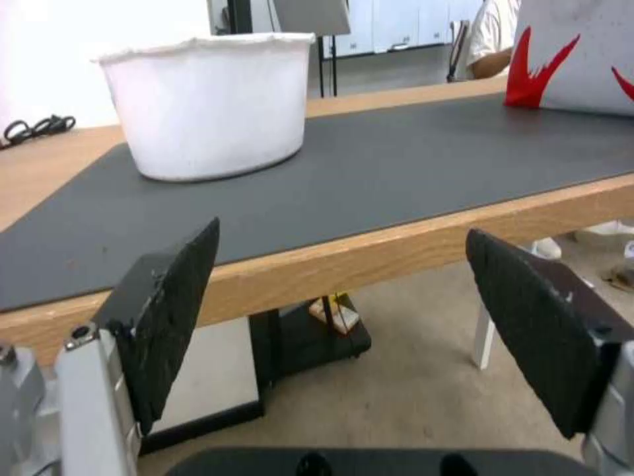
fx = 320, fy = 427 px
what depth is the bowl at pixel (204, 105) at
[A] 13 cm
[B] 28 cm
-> B
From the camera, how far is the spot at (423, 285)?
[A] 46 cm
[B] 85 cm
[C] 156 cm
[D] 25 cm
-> C
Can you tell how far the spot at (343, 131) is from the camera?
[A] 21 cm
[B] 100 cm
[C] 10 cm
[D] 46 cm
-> D
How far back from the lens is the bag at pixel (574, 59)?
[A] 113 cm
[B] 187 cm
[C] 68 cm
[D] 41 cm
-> D
